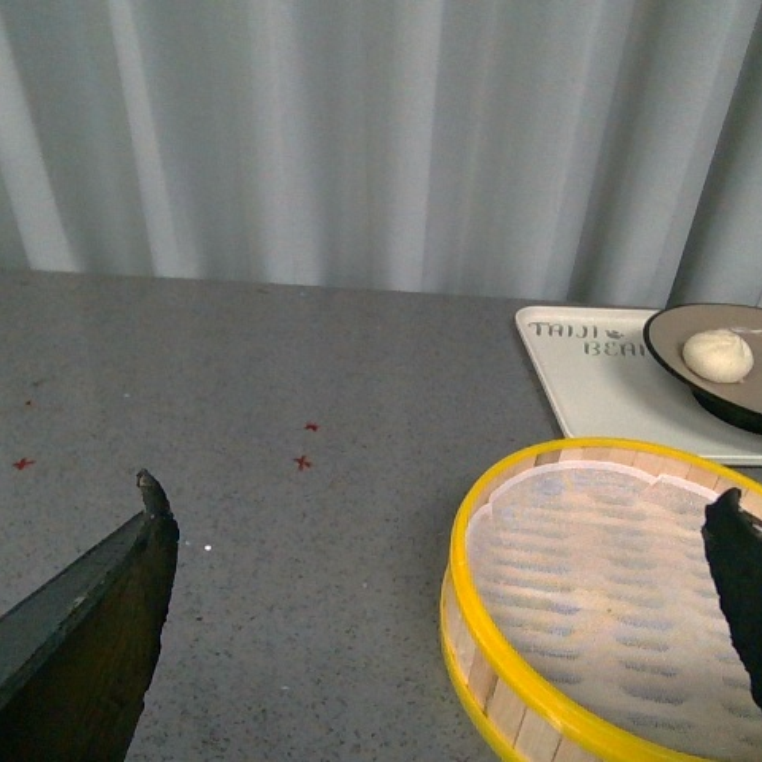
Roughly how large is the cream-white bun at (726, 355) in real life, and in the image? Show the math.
Physical size ~ 6.1 cm
Endpoints: (683, 355), (753, 355)
Size in pixels = 753 - 683 = 70 px
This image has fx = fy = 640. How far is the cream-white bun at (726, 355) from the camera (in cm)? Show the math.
Depth = focal length * physical size / size in pixels = 640 * 6.1 / 70 = 55.8 cm
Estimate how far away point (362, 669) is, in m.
0.339
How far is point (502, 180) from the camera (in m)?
0.709
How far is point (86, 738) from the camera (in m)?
0.074
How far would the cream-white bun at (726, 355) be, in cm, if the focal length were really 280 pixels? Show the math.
Depth = focal length * physical size / size in pixels = 280 * 6.1 / 70 = 24.4 cm
